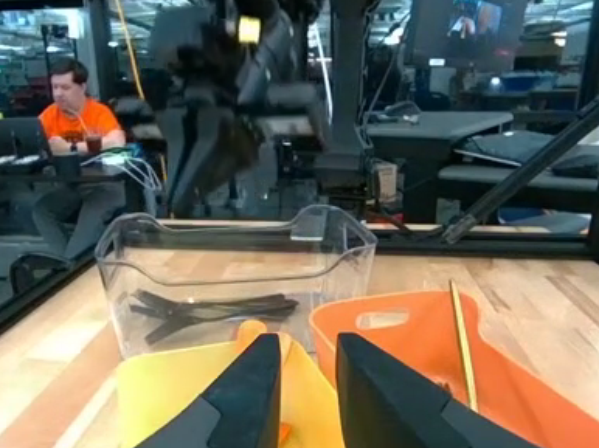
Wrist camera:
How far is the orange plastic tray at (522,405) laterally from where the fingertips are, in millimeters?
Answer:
right by 176 mm
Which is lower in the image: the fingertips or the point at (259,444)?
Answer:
the point at (259,444)
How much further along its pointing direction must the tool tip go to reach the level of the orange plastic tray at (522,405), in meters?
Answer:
0.204 m
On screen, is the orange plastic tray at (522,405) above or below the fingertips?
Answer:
below
